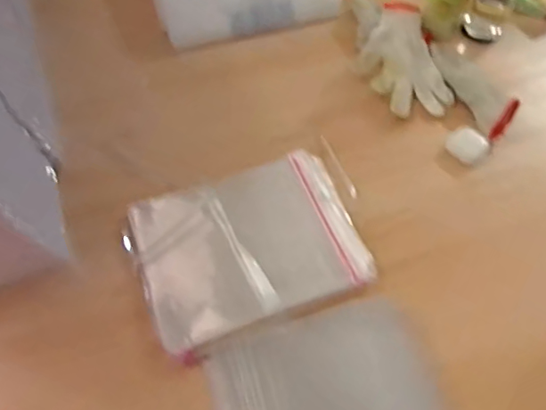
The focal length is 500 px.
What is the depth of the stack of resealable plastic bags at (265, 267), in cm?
61.2
